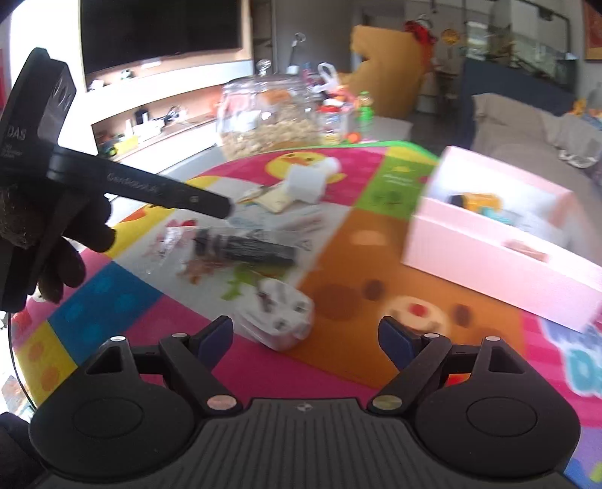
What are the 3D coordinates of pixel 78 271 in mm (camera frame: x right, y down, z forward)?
(-156, 12, 148)

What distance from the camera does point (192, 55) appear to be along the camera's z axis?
1.82 meters

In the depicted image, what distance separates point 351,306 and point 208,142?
2.37 m

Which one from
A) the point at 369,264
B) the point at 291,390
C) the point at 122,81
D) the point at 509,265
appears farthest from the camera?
the point at 122,81

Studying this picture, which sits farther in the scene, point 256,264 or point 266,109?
point 266,109

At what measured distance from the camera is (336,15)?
10.395 ft

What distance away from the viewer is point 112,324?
0.624ft

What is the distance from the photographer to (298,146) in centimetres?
54.3

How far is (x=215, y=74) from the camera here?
2.06 metres

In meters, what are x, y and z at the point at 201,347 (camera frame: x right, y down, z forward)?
(-0.038, 0.035, 0.095)

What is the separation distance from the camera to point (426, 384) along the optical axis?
62 millimetres

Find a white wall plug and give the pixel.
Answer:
[282, 316]

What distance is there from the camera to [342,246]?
0.879ft

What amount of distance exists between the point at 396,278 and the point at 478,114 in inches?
78.71

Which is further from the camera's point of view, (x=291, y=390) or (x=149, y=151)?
(x=149, y=151)

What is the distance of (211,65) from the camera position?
197.9 centimetres

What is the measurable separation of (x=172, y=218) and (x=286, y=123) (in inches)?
18.27

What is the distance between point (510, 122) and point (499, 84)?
1.201 feet
